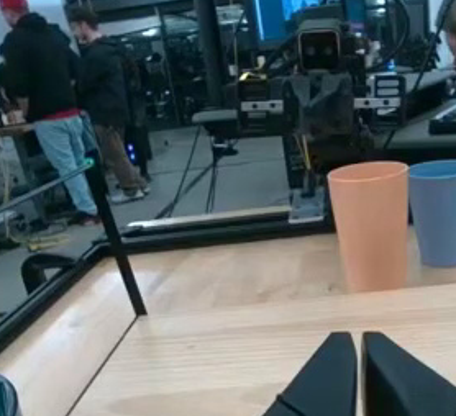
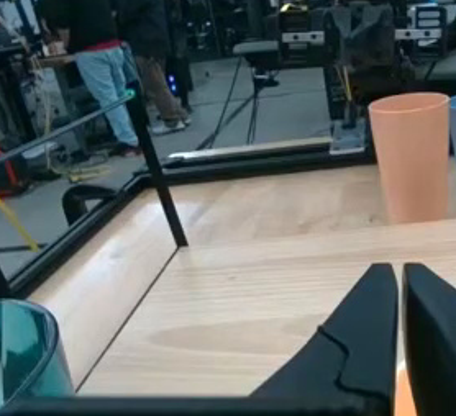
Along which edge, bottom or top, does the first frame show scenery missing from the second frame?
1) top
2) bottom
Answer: 1) top
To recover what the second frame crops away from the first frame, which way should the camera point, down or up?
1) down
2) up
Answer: 2) up
